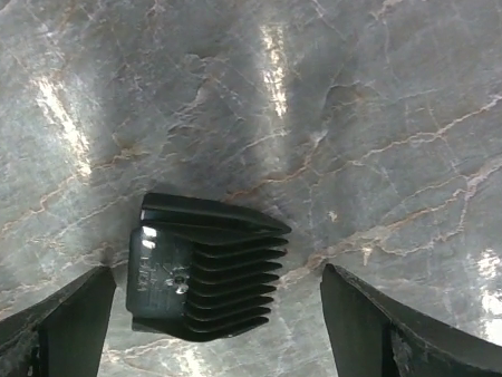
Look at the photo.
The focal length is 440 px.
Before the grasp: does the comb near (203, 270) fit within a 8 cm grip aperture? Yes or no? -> Yes
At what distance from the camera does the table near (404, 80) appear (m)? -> 0.127
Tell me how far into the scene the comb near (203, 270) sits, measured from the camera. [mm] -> 140
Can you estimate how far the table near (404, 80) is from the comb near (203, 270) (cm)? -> 8.3
